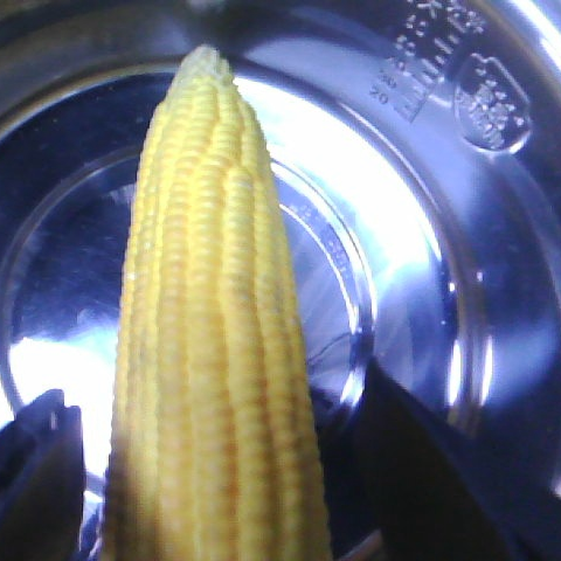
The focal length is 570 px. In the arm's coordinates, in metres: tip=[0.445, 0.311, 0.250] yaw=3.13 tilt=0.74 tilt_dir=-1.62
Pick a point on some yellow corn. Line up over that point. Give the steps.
Yellow corn: pixel (216, 470)
Spot straight below the gripper: (221, 424)
Error right in the image ≈ -0.001 m
Error up in the image ≈ -0.010 m
Image right, in the arm's axes = (cos(yaw), sin(yaw)) = (cos(3.13), sin(3.13)) = (-1.000, 0.012)
Image up, in the arm's axes = (-sin(yaw), cos(yaw)) = (-0.012, -1.000)
Move = error right × image right + error up × image up = -0.001 × (-1.000, 0.012) + (-0.010) × (-0.012, -1.000) = (0.001, 0.010) m
New position = tip + move = (0.445, 0.311) + (0.001, 0.010) = (0.446, 0.321) m
Length of the move = √(0.001² + 0.010²) = 0.010 m
Lined up to begin with (within 0.02 m)? 0.010 < 0.02, so yes
